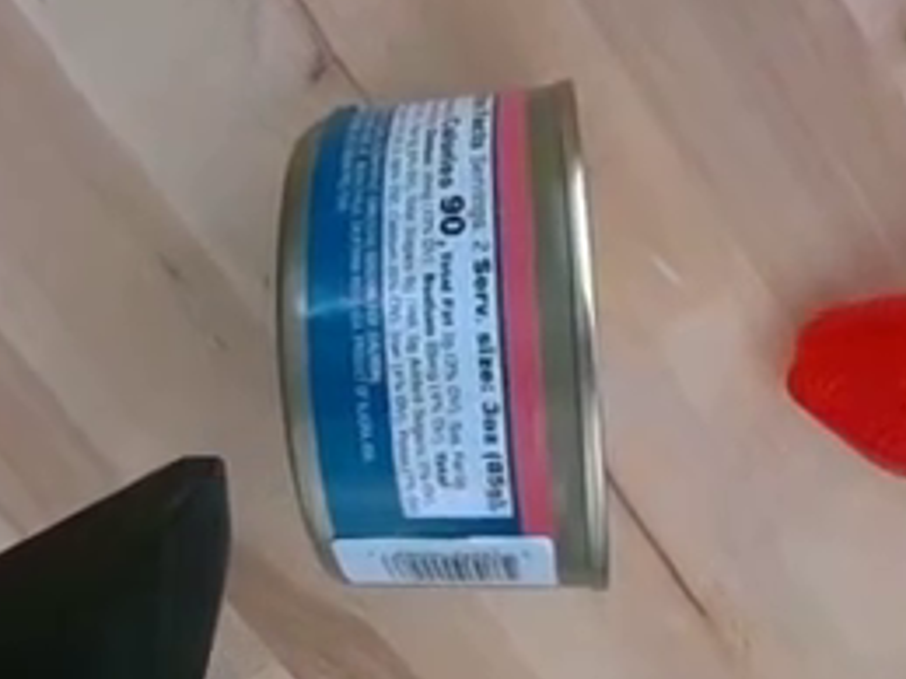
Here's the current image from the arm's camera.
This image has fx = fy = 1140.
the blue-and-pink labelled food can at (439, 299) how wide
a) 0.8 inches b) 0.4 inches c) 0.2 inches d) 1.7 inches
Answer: d
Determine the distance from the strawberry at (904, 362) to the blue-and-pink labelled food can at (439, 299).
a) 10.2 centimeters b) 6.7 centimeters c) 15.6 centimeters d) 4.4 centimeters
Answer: a
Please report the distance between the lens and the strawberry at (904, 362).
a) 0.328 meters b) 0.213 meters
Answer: b
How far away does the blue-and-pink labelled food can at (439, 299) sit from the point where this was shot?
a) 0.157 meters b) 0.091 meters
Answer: a
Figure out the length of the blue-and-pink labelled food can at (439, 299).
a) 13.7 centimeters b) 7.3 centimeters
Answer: b
